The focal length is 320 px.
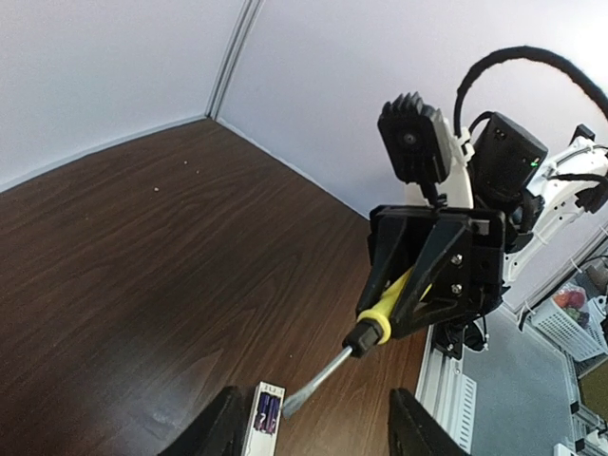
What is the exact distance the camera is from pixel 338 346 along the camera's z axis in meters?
0.44

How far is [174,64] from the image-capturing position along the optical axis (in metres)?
0.59

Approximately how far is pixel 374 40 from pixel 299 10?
0.653 ft

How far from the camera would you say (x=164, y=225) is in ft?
1.51

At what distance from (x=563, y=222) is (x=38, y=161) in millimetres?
885

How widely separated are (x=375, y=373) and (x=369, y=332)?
0.33m

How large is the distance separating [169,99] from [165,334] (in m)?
0.56

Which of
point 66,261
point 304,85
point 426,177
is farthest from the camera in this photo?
point 304,85

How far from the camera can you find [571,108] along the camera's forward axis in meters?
0.48

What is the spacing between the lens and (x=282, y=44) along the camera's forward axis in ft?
2.24

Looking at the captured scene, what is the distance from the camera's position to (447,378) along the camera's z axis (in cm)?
47.8

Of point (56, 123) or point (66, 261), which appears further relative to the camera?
point (56, 123)

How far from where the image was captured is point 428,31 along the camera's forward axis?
0.55 meters

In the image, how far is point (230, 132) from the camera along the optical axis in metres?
0.77

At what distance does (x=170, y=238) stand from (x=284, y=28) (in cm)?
57.1

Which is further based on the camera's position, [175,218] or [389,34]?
[389,34]

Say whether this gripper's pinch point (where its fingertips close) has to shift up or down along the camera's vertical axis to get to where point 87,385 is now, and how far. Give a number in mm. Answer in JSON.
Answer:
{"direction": "down", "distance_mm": 101}

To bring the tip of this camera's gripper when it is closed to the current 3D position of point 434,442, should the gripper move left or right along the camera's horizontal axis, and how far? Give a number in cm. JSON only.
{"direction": "right", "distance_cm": 2.7}

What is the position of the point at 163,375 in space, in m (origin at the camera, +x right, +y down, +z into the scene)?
(-0.163, 0.152, 0.305)

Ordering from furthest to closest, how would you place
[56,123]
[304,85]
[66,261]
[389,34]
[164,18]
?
[304,85], [389,34], [164,18], [56,123], [66,261]

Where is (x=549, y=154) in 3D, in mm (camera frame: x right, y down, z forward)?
(512, -179, 545)

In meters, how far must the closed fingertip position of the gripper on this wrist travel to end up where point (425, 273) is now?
0.10

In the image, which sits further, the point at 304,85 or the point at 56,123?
the point at 304,85

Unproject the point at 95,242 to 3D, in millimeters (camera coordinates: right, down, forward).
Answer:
(-303, 8, 378)

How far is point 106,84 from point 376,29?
0.56 m

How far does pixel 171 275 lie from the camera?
40.4cm

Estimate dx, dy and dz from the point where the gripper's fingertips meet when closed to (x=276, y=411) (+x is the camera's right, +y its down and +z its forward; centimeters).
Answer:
(-4.0, 13.8, 22.0)
